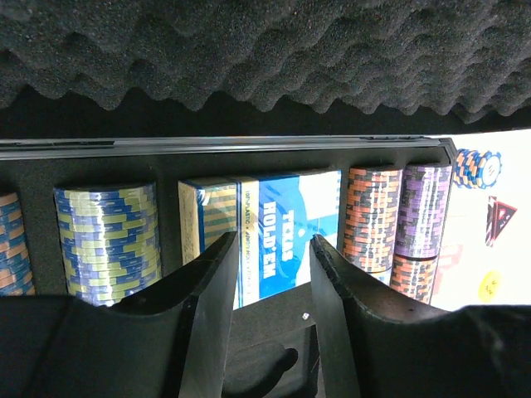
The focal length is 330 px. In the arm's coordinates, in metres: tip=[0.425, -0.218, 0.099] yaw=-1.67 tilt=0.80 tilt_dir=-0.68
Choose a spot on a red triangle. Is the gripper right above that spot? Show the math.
Red triangle: pixel (504, 211)
Where the gripper would land: (257, 232)
Offset right in the picture ≈ 0.371 m
Offset up in the picture ≈ -0.056 m (measured in the arm's xy plane; from this camera angle, the point appears above the landing spot)
Picture right, in the arm's axes = (cos(yaw), sin(yaw)) = (cos(-1.67), sin(-1.67)) = (-0.099, -0.995)
Picture up, in the arm's axes = (-sin(yaw), cos(yaw)) = (0.995, -0.099)
Move = offset right × picture right + offset up × picture up = 0.371 × (-0.099, -0.995) + (-0.056) × (0.995, -0.099) = (-0.092, -0.364) m
Goal = tip + move = (0.425, -0.218) + (-0.092, -0.364) = (0.333, -0.582) m
Distance to move = √((-0.092)² + (-0.364)²) = 0.375 m
Lined up (within 0.02 m)? 0.375 ≥ 0.02, so no
